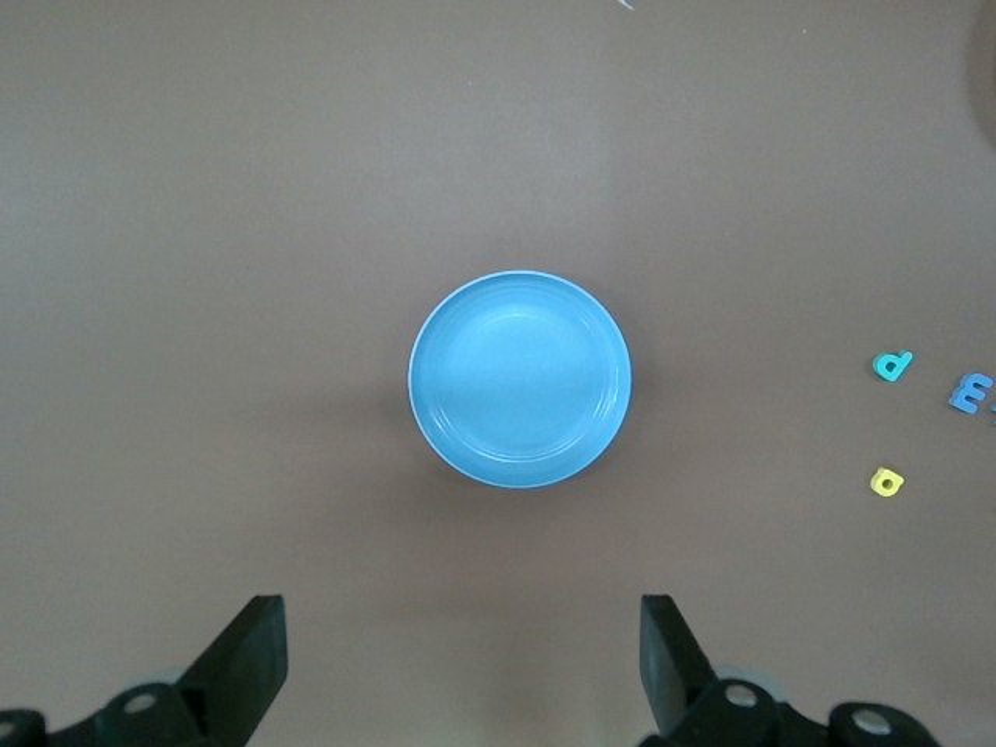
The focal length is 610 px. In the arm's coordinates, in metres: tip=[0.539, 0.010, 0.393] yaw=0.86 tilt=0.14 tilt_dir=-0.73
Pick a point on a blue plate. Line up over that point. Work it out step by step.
Blue plate: pixel (520, 358)
Where the gripper would land: (492, 351)
Error right in the picture: about 0.025 m
Error up in the picture: about -0.008 m
Picture right, in the arm's axes = (cos(yaw), sin(yaw)) = (cos(0.86), sin(0.86)) = (0.652, 0.758)
Picture up, in the arm's axes = (-sin(yaw), cos(yaw)) = (-0.758, 0.652)
Move = error right * picture right + error up * picture up = 0.025 * (0.652, 0.758) + (-0.008) * (-0.758, 0.652) = (0.022, 0.014) m
New position = tip + move = (0.539, 0.010) + (0.022, 0.014) = (0.561, 0.024) m
Length of the move = sqrt(0.022^2 + 0.014^2) = 0.026 m
Lined up already (within 0.02 m)? 0.026 >= 0.02, so no
